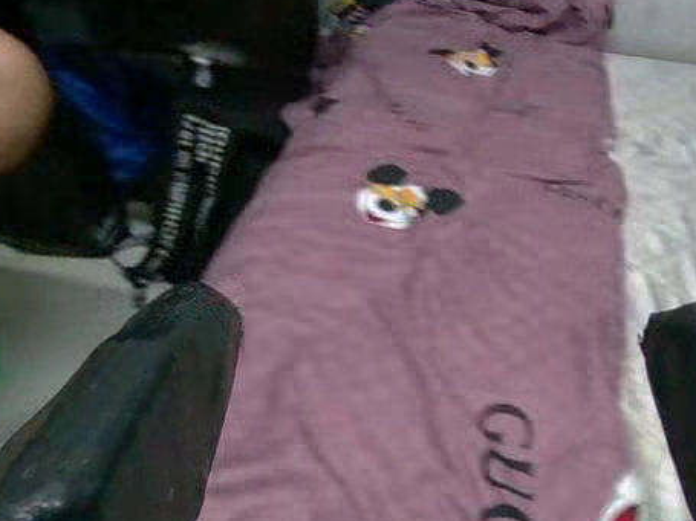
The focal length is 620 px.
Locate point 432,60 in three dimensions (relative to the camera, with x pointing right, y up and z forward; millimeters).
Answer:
(145, 343, 1084)

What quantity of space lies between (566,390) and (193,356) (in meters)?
0.498

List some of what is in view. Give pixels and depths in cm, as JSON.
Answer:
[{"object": "cloth", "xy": [467, 313], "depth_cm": 60.1}]

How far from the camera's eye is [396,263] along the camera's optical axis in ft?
2.198

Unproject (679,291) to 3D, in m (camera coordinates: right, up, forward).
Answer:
(0.373, -0.034, 0.679)

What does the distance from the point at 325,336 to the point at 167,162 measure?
0.688 metres

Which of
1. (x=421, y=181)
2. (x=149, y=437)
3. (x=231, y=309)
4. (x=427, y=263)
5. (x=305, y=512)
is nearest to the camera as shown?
(x=149, y=437)

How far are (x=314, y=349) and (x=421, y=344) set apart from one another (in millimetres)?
98

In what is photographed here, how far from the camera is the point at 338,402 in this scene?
1.695ft

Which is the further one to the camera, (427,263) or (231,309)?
(427,263)

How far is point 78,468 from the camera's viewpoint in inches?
2.28

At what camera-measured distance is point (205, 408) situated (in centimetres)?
8.6

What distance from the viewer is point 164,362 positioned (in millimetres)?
73

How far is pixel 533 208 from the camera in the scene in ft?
2.465

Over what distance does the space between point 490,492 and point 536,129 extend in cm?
61.3

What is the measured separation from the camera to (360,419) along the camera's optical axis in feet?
1.653

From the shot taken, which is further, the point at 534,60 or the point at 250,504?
the point at 534,60

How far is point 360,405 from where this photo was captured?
0.515m
